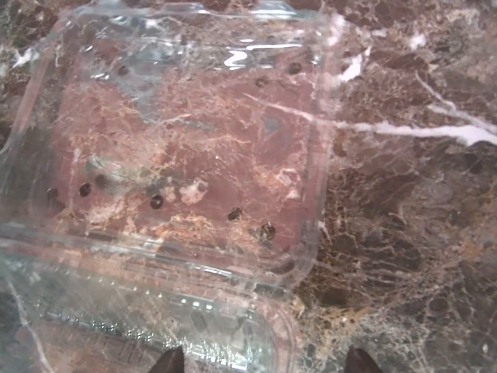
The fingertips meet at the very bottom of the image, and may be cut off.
- TCP lateral offset to the container @ (152, 193): left 0.066m
- the container @ (152, 193) vertical displacement from end effector boresight, wrist camera: up 0.014m
- the container @ (152, 193) along-axis offset from the gripper tips: 0.091m
